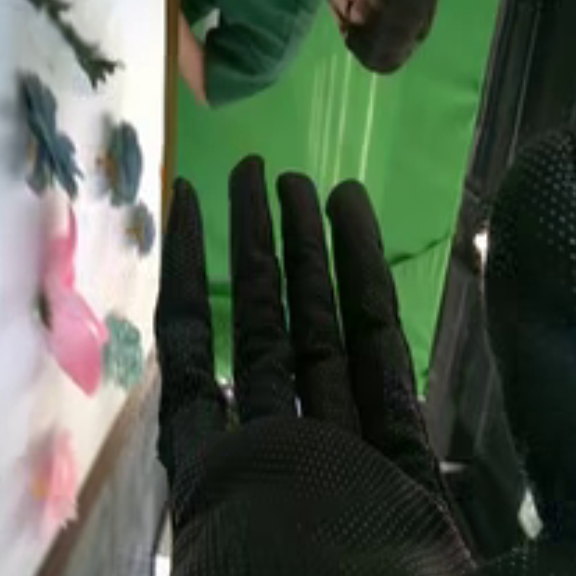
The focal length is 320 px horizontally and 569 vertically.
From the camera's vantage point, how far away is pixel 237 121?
132.5 cm

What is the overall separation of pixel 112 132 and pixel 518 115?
3.647m

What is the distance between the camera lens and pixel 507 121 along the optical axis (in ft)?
9.966

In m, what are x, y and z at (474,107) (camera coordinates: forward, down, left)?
(1.524, -0.510, -0.934)

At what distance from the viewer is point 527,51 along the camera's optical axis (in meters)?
2.784

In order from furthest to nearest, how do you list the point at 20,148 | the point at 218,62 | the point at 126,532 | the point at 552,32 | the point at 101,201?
the point at 552,32
the point at 126,532
the point at 218,62
the point at 101,201
the point at 20,148

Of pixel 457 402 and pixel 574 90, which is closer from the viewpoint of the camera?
pixel 574 90

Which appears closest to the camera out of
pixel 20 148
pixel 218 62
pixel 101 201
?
pixel 20 148

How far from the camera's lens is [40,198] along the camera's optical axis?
0.222 meters

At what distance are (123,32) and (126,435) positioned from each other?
0.264 metres

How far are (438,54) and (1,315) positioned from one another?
5.563 feet

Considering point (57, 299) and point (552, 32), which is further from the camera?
point (552, 32)

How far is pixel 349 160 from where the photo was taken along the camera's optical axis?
153.3 centimetres

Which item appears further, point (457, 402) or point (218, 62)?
point (457, 402)

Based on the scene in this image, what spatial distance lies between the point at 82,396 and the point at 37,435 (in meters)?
0.054

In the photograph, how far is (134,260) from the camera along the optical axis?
379 mm

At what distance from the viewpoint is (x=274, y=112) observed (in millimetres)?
1330

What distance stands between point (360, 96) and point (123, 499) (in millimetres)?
1898

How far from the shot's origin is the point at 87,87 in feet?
0.860

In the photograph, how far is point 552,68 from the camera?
256.6 centimetres

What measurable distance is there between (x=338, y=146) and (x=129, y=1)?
3.857 ft

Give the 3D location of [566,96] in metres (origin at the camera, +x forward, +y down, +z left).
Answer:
(2.456, -0.883, -2.272)

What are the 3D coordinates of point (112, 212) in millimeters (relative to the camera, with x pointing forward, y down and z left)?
(320, -43, 176)
